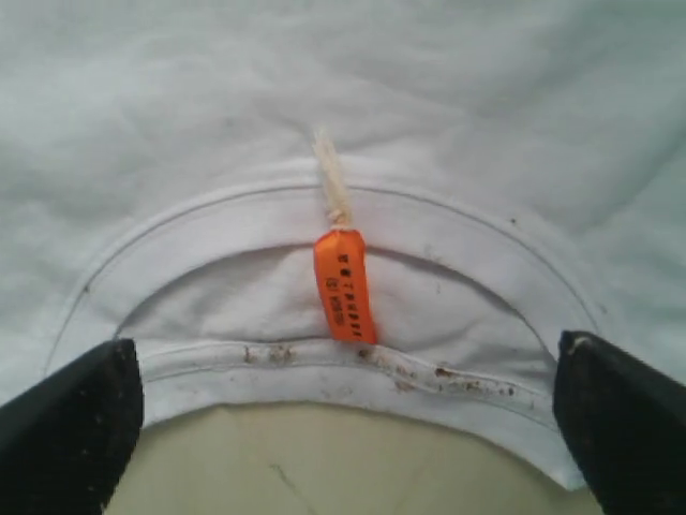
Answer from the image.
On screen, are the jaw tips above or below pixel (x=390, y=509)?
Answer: above
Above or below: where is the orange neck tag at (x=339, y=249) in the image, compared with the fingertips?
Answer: above
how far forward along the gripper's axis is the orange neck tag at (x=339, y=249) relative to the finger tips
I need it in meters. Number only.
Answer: 0.034
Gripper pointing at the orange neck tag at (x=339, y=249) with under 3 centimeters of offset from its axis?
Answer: yes
